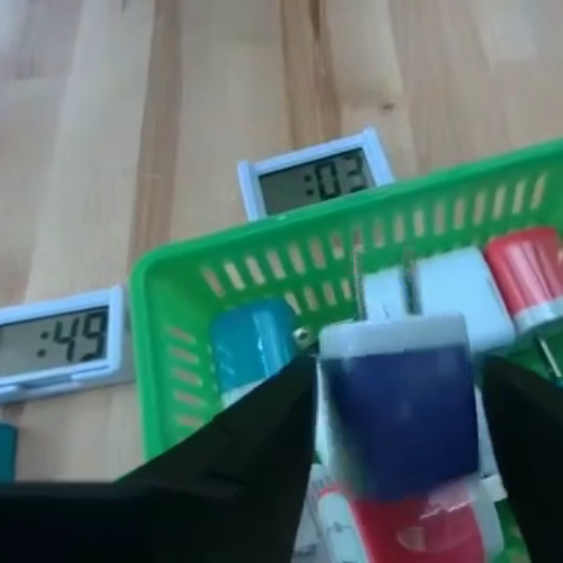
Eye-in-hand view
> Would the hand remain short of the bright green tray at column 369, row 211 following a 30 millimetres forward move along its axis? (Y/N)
Y
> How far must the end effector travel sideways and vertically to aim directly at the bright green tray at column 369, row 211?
7 millimetres to the left and 24 millimetres up to line up with the bright green tray at column 369, row 211.
